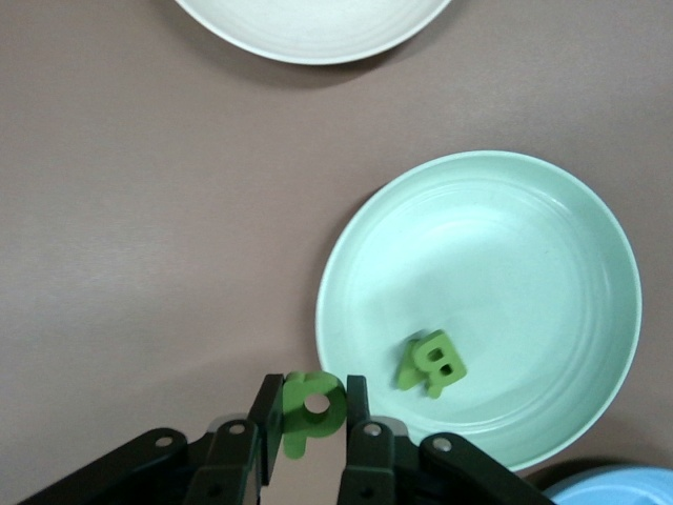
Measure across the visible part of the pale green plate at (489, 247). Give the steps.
True size ≈ 19.3 cm
Edge pixels: (356, 217), (616, 390)
Size in pixels = √((616 − 356)² + (390 − 217)²) = 312 px
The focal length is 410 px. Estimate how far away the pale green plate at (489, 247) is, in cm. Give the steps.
Depth = focal length × true size / size in pixels = 410 × 19.3 / 312 = 25.4 cm
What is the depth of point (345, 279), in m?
0.249
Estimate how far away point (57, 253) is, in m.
0.248
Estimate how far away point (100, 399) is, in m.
0.258
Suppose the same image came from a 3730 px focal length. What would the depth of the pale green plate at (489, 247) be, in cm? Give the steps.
Depth = focal length × true size / size in pixels = 3730 × 19.3 / 312 = 230.7 cm
